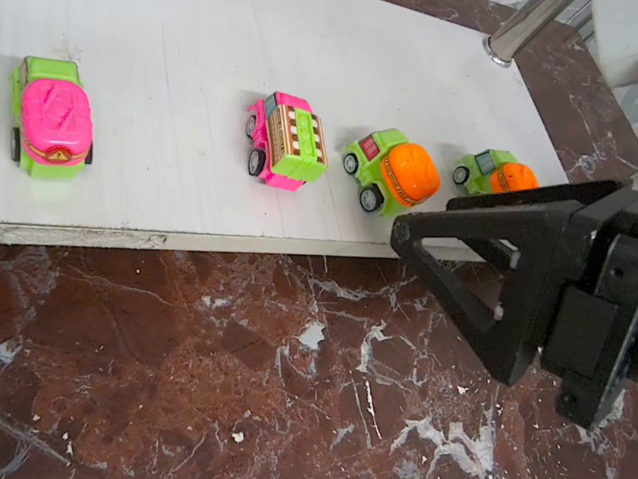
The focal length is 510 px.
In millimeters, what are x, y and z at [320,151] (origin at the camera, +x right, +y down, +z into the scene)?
(-1, -39, 249)

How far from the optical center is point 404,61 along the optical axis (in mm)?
386

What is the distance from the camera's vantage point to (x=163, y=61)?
0.265 m

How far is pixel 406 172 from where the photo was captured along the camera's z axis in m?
0.275

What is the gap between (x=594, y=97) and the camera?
703 millimetres

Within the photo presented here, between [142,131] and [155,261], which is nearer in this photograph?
[142,131]

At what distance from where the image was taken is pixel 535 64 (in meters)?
0.659

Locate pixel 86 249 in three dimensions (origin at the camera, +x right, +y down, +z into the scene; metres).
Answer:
(-0.128, 0.005, 0.265)

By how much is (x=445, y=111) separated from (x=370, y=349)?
0.169m

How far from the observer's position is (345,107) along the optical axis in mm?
328

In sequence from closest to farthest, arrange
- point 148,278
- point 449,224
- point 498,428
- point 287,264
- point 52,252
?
point 449,224 < point 52,252 < point 148,278 < point 287,264 < point 498,428

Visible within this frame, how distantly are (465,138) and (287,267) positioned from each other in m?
0.156

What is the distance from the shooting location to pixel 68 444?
22.2cm

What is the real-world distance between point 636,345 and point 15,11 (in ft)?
0.955

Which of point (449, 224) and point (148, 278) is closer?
point (449, 224)

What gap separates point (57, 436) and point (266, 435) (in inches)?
4.27

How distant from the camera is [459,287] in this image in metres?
0.230

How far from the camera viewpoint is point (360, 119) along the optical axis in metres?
0.330

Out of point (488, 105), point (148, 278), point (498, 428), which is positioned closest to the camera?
point (148, 278)

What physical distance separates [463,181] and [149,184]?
0.207 m

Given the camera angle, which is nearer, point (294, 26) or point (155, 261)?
point (155, 261)

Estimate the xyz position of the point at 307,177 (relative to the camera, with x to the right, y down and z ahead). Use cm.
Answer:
(-0.7, -2.8, 25.3)

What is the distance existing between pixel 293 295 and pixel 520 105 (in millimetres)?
253
